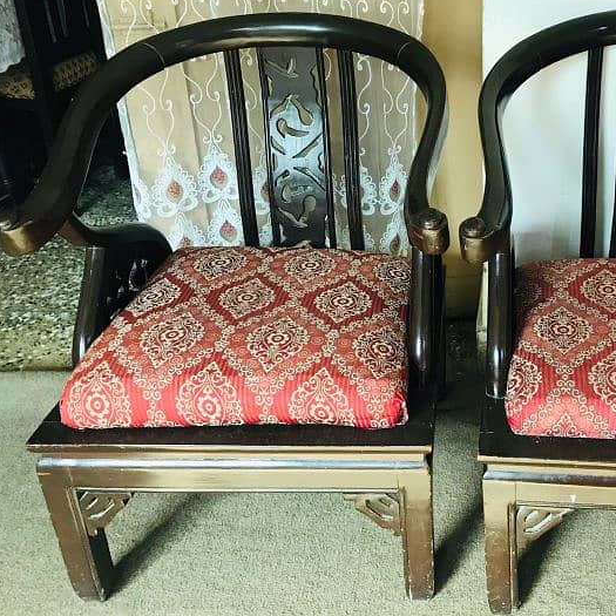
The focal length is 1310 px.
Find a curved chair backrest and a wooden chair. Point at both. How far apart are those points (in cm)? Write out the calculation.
Curved chair backrest: pixel (277, 90), depth ≈ 218.8 cm
Wooden chair: pixel (246, 313), depth ≈ 200.8 cm
Offset across the image ≈ 36.8 cm
Depth offset = 218.8 − 200.8 = 18.0 cm
Total distance = √(offset across the image² + depth offset²) = √(36.8² + 18.0²) = 41.0 cm
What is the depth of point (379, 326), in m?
1.971
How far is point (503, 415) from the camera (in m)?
1.926
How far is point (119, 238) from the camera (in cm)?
207.1
